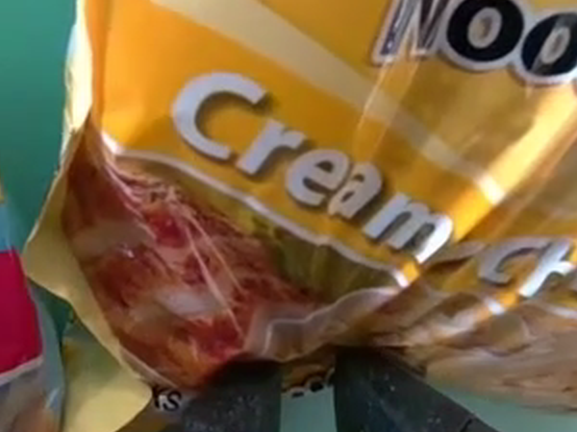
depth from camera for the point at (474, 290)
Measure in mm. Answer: Around 91 mm.
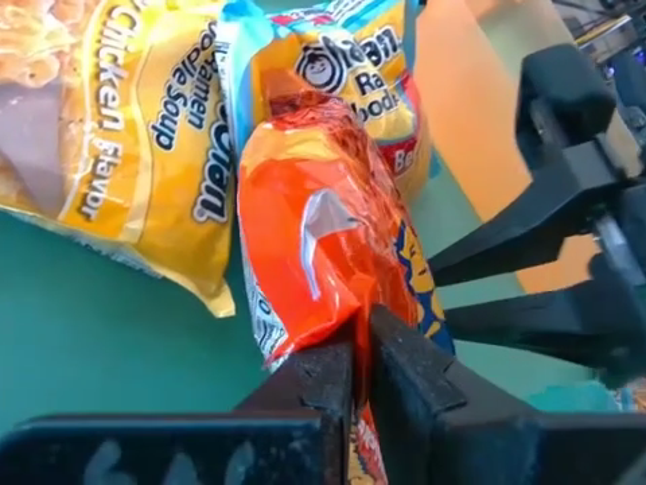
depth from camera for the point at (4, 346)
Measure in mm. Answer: Around 122 mm.
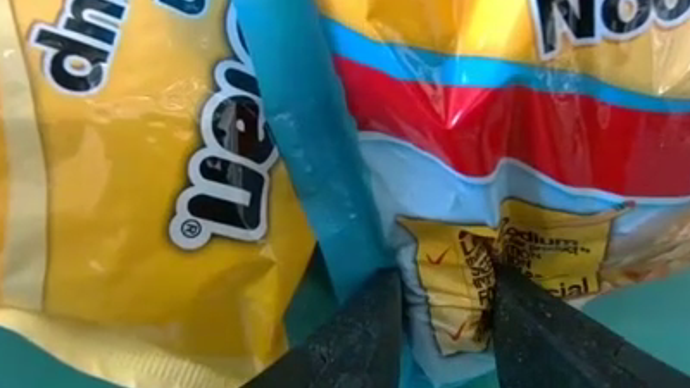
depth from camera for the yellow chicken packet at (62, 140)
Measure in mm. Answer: Around 83 mm.
